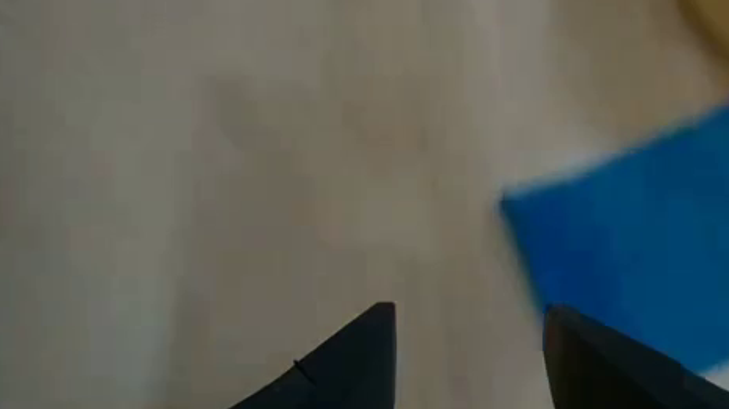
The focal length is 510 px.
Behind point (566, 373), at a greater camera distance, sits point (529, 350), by 10 cm.
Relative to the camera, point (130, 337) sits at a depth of 14 cm.
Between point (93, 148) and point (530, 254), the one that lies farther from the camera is point (530, 254).
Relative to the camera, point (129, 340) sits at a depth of 14 cm.
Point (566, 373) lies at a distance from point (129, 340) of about 11 cm.
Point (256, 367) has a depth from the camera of 15 cm.
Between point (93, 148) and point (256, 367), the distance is 8 cm.
